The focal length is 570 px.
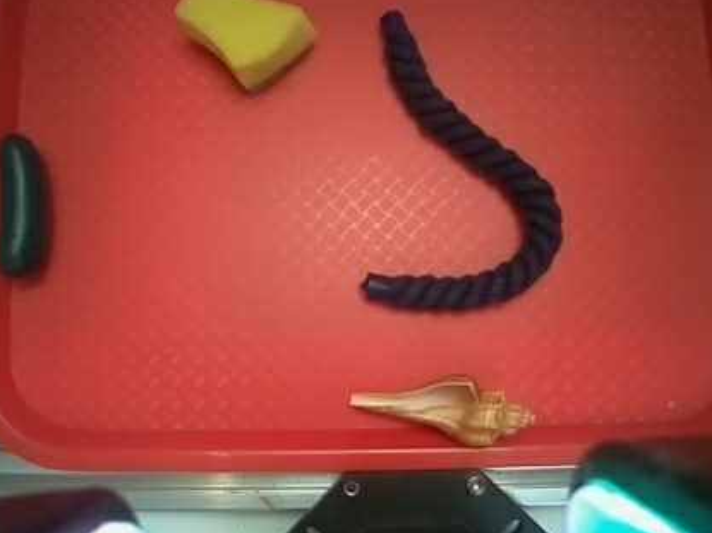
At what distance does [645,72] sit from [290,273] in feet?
0.716

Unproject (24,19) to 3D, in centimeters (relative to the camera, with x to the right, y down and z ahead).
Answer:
(-17.9, -13.5, 30.9)

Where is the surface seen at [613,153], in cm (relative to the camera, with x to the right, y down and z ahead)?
(13.5, -6.0, 29.7)

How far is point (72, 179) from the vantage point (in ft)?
0.966

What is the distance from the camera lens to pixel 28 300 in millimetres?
285

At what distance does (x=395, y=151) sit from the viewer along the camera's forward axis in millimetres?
297

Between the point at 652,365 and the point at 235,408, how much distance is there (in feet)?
0.696

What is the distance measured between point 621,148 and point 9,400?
1.109ft

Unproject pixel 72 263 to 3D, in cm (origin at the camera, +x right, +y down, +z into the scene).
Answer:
(-14.4, -0.2, 28.8)

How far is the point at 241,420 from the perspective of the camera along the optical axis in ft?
0.901

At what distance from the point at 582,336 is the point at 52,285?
27.0cm

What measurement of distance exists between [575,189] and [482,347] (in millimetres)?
95

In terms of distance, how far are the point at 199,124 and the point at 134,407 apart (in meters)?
0.147

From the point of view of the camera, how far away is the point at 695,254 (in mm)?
288

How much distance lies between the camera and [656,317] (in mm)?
283

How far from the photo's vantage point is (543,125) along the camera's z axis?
0.980 ft

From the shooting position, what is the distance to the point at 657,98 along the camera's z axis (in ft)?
0.991

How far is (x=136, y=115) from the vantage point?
0.981 ft
